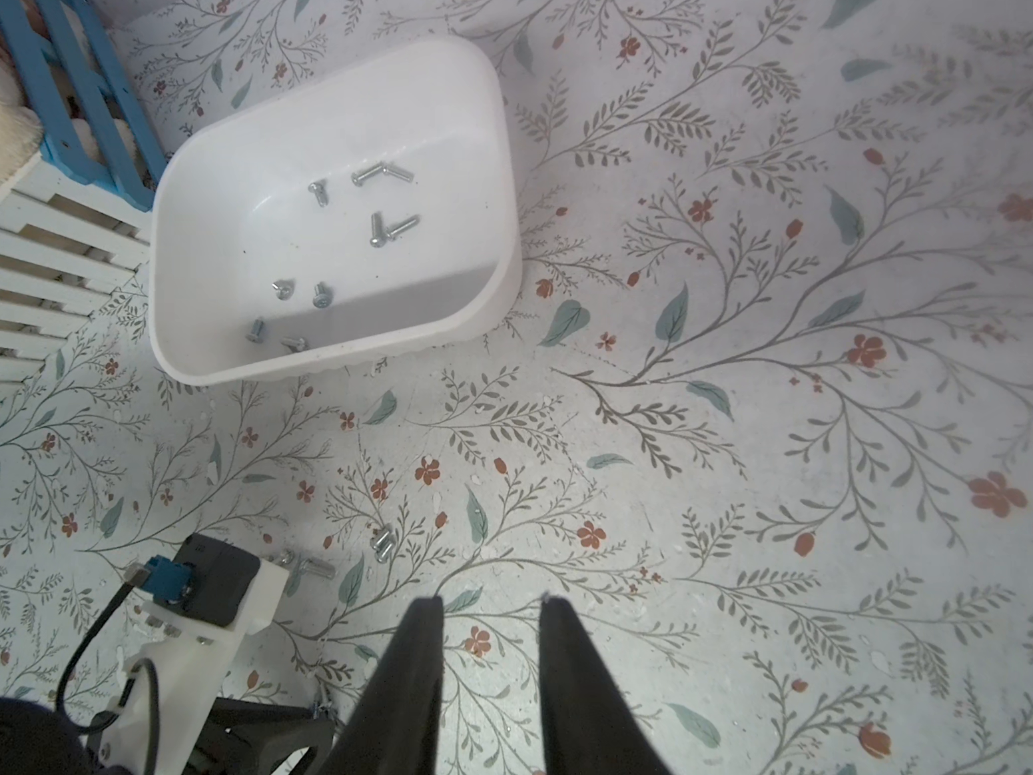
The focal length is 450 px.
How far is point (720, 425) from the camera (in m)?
0.241
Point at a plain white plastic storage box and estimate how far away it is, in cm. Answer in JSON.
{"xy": [506, 188], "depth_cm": 22.6}
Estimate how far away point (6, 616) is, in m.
0.387
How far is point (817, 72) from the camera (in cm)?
25.2
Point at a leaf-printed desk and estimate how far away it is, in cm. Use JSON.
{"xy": [754, 463], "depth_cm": 23.3}
